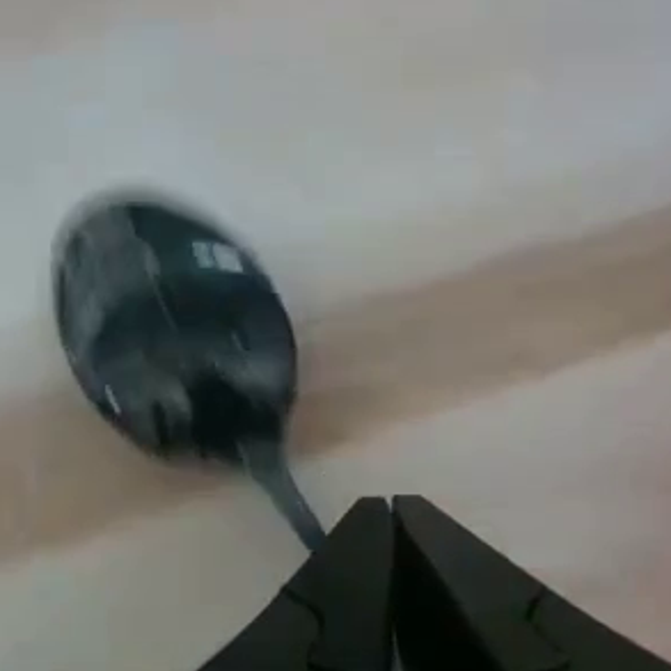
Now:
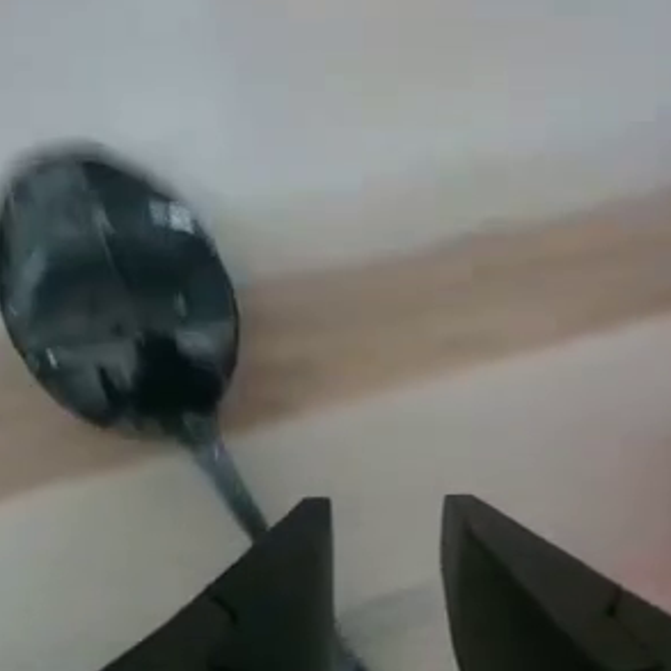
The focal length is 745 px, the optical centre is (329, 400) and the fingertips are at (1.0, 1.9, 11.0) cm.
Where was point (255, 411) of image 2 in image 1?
[321, 436]
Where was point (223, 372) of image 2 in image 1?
[282, 400]
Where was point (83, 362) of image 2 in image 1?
[140, 400]
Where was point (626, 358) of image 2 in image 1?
out of view
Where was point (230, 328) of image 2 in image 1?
[287, 358]
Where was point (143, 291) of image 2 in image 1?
[195, 330]
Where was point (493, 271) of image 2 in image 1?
[537, 286]
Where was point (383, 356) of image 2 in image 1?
[441, 375]
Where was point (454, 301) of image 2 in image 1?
[503, 318]
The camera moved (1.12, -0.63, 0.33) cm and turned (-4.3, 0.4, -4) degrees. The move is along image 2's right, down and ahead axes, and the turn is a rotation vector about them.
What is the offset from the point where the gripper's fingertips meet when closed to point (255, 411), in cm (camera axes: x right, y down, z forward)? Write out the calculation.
Match in image 1: (321, 436)
Lens distortion: small
Without the rotation = (321, 436) rotated by (4.3, -0.4, 4) degrees = (315, 379)
Parallax in x = 315 - 255 = 60 px
Pixels from centre = 315 - 329 = -14 px
Depth = (focal length * move right - pixels from centre * move ahead) / parallax = (745 * 1.12 - (-14) * 0.33) / 60 = (834.4 - (-4.62)) / 60 = 839.02 / 60 = 14.0 cm
Right of the camera = (x - centre x) * depth / focal length = (255 - 329) * 14.0 / 745 = -1.4 cm
Down from the camera = (y - centre y) * depth / focal length = (411 - 400) * 14.0 / 745 = 0.2 cm
From the fingertips = (right, down, depth) - fingertips = (-1.4, 0.2, 14.0) - (1.0, 1.9, 11.0) = (-2.4, -1.7, 3.0) cm
Between the fingers? no
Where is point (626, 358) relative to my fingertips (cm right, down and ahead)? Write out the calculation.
Match in image 1: out of view, so can't triangulate
Depth ≈ 16.4 cm
Right of the camera = (x - centre x) * depth / focal length = (626 - 329) * 16.4 / 745 = 6.5 cm
Down from the camera = (y - centre y) * depth / focal length = (358 - 400) * 16.4 / 745 = -0.9 cm
From the fingertips = (right, down, depth) - fingertips = (6.5, -0.9, 16.4) - (1.0, 1.9, 11.0) = (5.5, -2.8, 5.4) cm
Between the fingers? no
